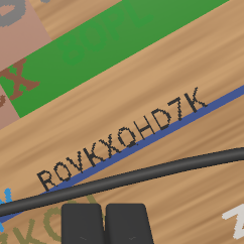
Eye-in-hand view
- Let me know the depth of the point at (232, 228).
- approximately 222mm
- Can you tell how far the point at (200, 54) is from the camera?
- approximately 210mm
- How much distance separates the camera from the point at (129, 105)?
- approximately 213mm
